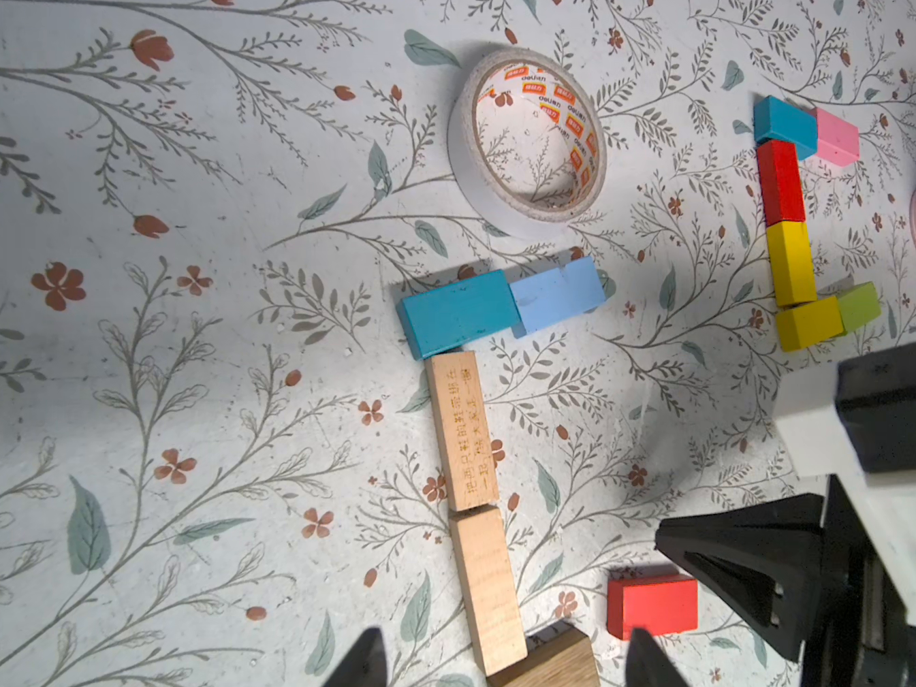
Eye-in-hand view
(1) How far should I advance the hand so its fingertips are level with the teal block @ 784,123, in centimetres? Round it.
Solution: About 35 centimetres, forward only.
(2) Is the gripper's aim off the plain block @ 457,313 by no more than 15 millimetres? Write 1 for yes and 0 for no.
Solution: 0
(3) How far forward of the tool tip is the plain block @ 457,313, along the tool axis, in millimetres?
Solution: Something like 163 millimetres.
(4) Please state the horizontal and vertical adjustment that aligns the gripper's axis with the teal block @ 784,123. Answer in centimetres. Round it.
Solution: Shift 22 centimetres right and 10 centimetres up.
